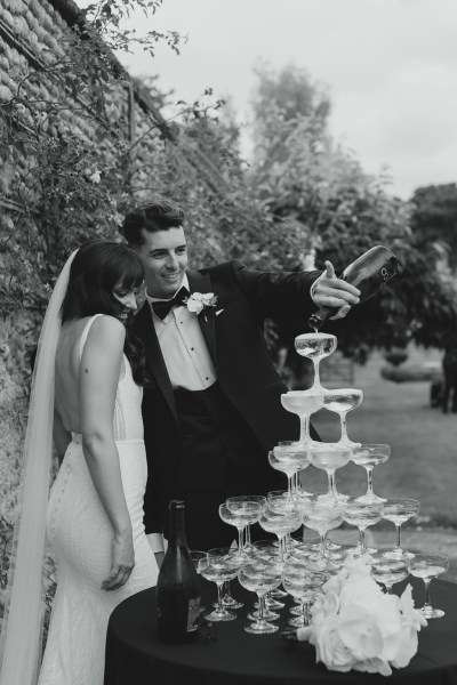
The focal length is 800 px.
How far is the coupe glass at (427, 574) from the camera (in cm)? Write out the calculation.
Opposite edges: (431, 554), (427, 620)
True span ≈ 19.6 cm
Span in the image = sqrt((431 - 427)^2 + (620 - 554)^2) = 66 px
Depth = focal length * true span / span in the image = 800 * 19.6 / 66 = 237.6 cm
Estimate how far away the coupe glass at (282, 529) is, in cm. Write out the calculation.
Opposite edges: (298, 510), (276, 560)
True span ≈ 17.0 cm
Span in the image = sqrt((298 - 276)^2 + (560 - 510)^2) = 55 px
Depth = focal length * true span / span in the image = 800 * 17.0 / 55 = 247.3 cm
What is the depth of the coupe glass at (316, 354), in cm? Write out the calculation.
Opposite edges: (315, 331), (315, 390)
True span ≈ 19.7 cm
Span in the image = 390 - 331 = 59 px
Depth = focal length * true span / span in the image = 800 * 19.7 / 59 = 267.1 cm
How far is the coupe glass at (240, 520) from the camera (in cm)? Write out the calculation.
Opposite edges: (256, 497), (237, 561)
True span ≈ 21.5 cm
Span in the image = sqrt((256 - 237)^2 + (561 - 497)^2) = 67 px
Depth = focal length * true span / span in the image = 800 * 21.5 / 67 = 256.7 cm
